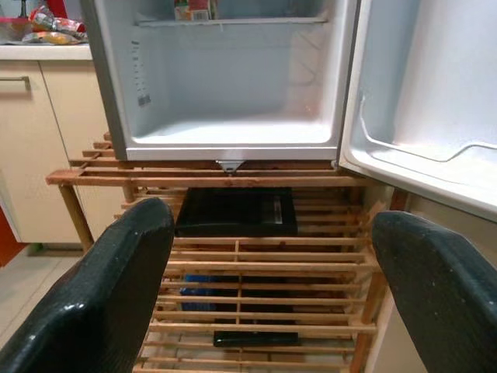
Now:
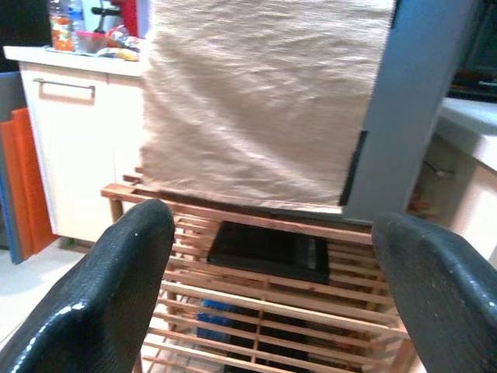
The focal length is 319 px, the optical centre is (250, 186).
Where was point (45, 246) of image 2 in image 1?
[12, 257]
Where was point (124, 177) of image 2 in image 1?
[71, 163]
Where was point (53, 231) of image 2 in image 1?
[18, 240]
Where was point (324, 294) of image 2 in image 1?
[295, 245]
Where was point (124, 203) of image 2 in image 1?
[76, 187]
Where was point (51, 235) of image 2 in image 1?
[16, 244]
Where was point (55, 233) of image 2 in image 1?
[20, 241]
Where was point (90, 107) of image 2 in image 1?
[29, 101]
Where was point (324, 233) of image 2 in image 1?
[281, 182]
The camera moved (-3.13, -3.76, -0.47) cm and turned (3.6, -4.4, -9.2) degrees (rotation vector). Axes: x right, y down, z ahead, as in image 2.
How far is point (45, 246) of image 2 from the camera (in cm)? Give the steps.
In image 1: (12, 257)
Lens distortion: small
Without the rotation = (12, 257) rotated by (-3.6, 4.4, 9.2) degrees = (36, 238)
Disparity in x = 36 - 45 = -9 px, too small to triangulate
Depth by eye ≈ 127.3 cm
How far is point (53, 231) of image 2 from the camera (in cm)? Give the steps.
In image 1: (18, 240)
Lens distortion: small
Without the rotation = (18, 240) rotated by (-3.6, 4.4, 9.2) degrees = (45, 223)
Disparity in x = 45 - 53 = -8 px, too small to triangulate
Depth by eye ≈ 124.3 cm
